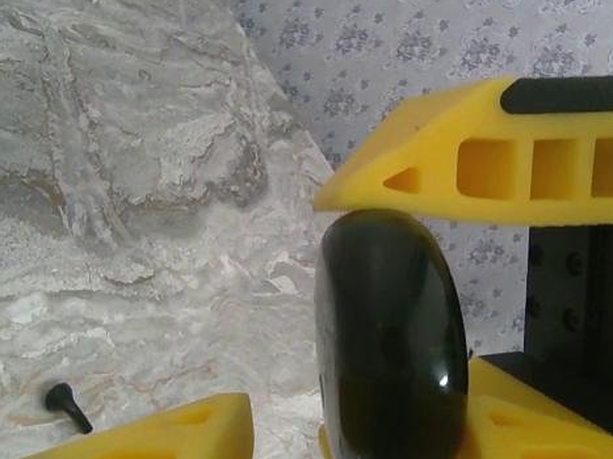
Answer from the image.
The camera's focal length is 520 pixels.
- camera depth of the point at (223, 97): 56.9 cm
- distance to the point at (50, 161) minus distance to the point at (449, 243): -33.6 cm
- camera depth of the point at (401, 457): 7.0 cm
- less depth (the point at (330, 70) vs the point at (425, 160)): the point at (425, 160)
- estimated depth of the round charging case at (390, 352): 7.0 cm
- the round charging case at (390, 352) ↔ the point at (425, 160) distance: 3.3 cm
